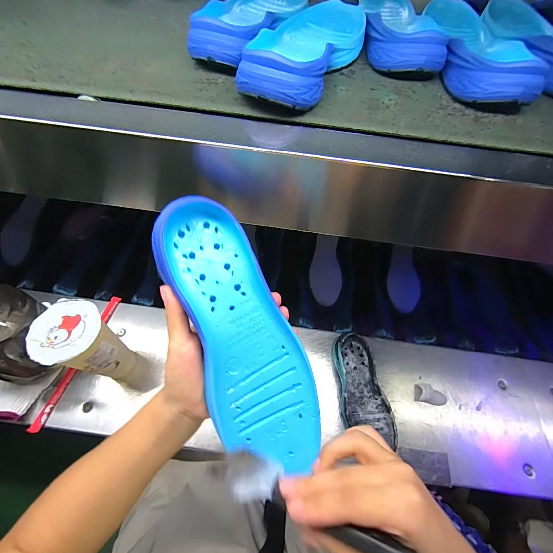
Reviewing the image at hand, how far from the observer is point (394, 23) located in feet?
1.260

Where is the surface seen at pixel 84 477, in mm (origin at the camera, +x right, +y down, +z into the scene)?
(-167, 175, 247)

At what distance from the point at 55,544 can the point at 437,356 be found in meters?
0.620

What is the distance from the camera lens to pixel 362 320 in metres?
0.705

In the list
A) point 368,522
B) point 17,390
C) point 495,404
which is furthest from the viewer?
point 495,404

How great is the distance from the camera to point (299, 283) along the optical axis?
68.6 centimetres

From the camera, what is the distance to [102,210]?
24.12 inches

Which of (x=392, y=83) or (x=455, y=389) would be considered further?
(x=455, y=389)

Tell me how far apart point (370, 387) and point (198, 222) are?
0.439 metres

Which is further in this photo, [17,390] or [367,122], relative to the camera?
[17,390]

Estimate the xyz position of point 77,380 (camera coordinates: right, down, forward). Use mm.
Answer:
(-357, 188, 506)

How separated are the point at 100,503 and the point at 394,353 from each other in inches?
20.19

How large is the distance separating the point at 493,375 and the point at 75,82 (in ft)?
2.684

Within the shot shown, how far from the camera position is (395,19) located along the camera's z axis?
0.387 meters

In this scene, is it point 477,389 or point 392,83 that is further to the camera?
point 477,389

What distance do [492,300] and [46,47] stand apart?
94.2 cm

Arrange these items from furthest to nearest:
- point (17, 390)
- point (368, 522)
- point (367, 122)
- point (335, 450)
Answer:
point (17, 390) → point (367, 122) → point (335, 450) → point (368, 522)

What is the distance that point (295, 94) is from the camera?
0.791ft

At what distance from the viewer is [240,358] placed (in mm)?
250

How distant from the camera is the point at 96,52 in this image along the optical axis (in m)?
0.315

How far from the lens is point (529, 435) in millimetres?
520

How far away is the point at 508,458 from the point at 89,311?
29.14 inches

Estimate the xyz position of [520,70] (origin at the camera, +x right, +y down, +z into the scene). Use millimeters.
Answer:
(236, -199, 261)
